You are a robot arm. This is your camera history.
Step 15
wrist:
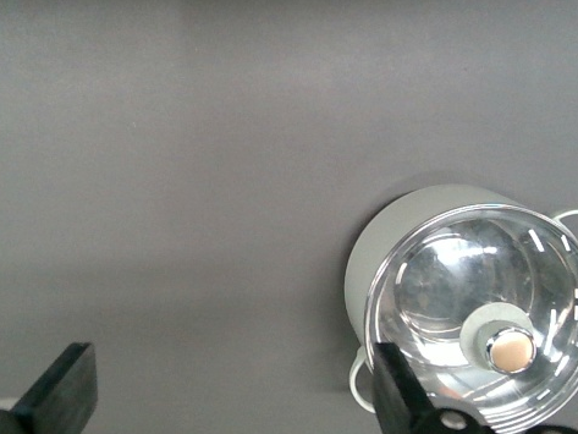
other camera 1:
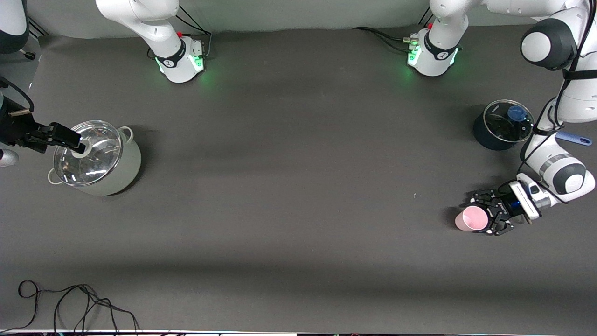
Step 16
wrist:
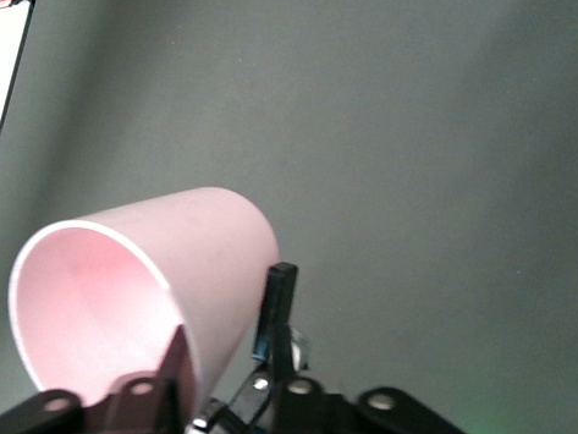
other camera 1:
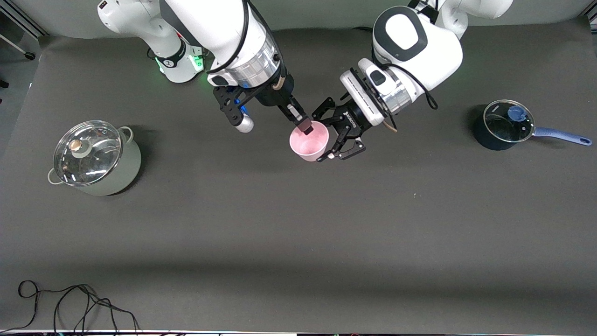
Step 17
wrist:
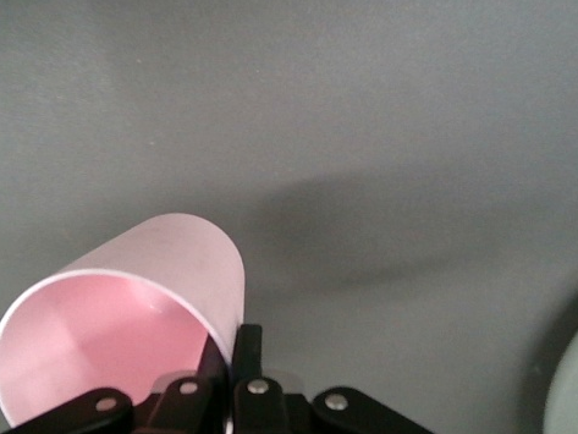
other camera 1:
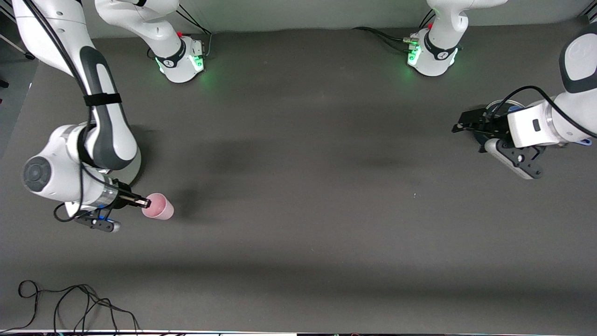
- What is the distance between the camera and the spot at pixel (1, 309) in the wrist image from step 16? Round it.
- 88 cm
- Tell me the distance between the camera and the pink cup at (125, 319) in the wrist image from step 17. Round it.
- 22 cm
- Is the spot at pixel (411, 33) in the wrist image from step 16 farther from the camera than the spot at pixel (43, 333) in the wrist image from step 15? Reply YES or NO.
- NO
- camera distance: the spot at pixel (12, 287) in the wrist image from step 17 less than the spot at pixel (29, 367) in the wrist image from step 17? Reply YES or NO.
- NO
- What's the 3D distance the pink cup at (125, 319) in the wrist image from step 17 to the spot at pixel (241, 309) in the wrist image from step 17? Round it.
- 7 cm
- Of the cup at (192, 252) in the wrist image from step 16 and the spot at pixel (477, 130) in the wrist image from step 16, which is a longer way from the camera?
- The spot at pixel (477, 130) in the wrist image from step 16
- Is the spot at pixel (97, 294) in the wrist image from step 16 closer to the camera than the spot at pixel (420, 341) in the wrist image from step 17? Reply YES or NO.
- YES
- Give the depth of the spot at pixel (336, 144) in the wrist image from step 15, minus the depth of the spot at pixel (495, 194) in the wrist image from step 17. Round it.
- 30 cm
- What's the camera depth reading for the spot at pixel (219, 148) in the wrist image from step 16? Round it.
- 63 cm
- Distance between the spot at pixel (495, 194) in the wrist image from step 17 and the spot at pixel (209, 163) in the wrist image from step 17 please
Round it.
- 16 cm
